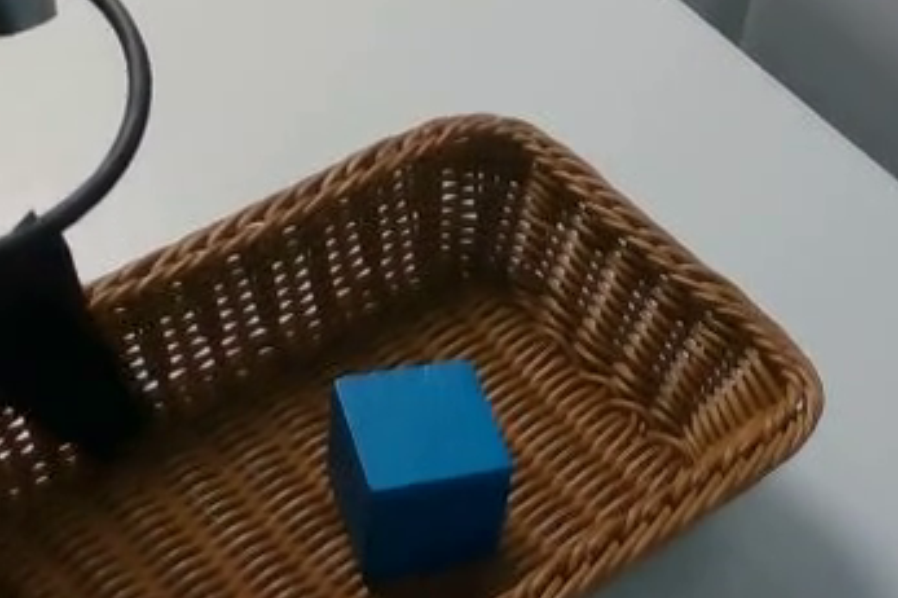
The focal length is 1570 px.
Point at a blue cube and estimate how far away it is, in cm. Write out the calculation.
Pixel: (417, 454)
Edge pixels: (405, 367), (436, 569)
Span in the image = √((436 − 405)² + (569 − 367)²) = 204 px
Physical span ≈ 7.2 cm
Depth = focal length × physical span / span in the image = 1570 × 7.2 / 204 = 55.4 cm
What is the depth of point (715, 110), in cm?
74.4
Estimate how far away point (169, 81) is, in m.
0.718
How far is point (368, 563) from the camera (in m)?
0.538
